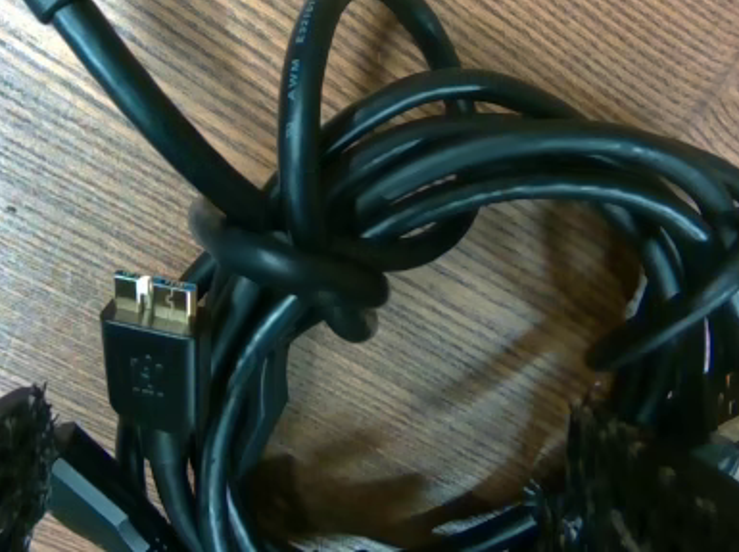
Is the plug at (154, 330) more than 3 centimetres in width?
no
